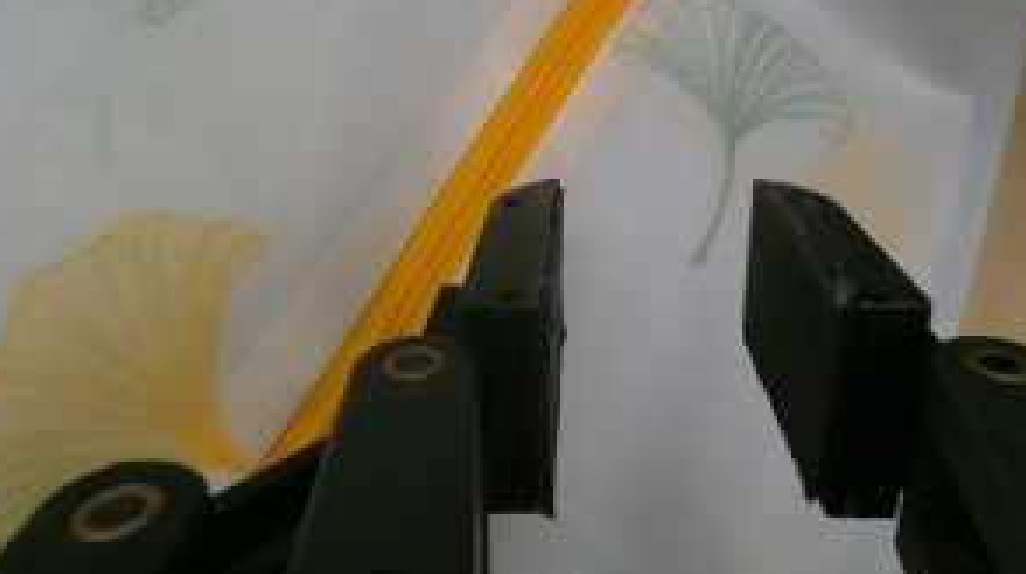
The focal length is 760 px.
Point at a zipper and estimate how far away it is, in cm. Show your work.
Location: (439, 246)
Edges: (484, 122), (531, 153)
Size in the image = √((531 − 484)² + (153 − 122)²) = 56 px
Actual size ≈ 1.1 cm
Distance from the camera = focal length × actual size / size in the image = 760 × 1.1 / 56 = 14.9 cm
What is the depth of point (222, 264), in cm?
12.4
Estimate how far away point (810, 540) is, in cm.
14.4
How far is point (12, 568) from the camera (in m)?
0.05
